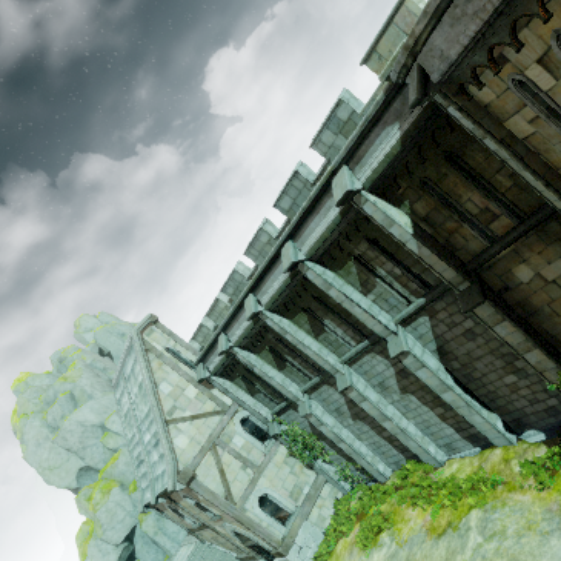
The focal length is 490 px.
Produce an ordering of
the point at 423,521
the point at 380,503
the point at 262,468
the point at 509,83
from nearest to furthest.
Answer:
the point at 509,83 < the point at 423,521 < the point at 380,503 < the point at 262,468

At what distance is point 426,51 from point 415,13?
6.20m

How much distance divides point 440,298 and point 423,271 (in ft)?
3.42

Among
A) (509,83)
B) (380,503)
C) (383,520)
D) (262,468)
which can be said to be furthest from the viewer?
(262,468)

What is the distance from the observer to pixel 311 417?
21.4m

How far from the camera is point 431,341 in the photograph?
15.3 meters

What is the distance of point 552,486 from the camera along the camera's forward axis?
12768mm

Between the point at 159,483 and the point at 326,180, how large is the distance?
18466mm

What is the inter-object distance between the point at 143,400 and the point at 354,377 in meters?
11.8

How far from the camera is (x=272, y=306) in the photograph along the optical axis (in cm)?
1842

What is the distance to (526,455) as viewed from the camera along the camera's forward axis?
570 inches

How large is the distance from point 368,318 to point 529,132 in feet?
28.2

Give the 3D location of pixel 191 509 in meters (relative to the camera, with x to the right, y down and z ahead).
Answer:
(-4.38, 11.67, 25.39)

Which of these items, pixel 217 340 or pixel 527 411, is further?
pixel 217 340

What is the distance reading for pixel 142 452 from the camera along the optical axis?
27453mm

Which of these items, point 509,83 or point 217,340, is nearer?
point 509,83

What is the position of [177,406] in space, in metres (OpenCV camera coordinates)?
(-4.73, 6.01, 23.94)

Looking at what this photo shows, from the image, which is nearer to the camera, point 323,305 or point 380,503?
point 323,305

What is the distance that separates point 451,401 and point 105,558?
2901cm

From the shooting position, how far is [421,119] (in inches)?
421

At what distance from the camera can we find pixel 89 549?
3404cm

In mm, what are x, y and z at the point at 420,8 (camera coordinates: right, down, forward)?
(3756, -7185, 12882)

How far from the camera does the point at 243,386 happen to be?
24.3m
